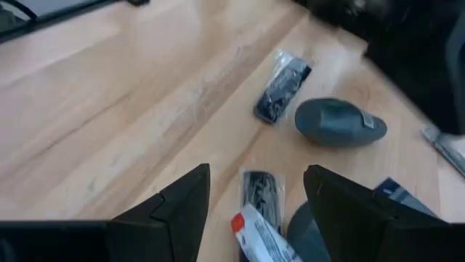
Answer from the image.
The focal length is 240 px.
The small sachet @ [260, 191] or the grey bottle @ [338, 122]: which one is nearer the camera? the small sachet
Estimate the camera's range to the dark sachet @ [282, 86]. about 271 mm
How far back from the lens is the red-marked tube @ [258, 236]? about 140 mm
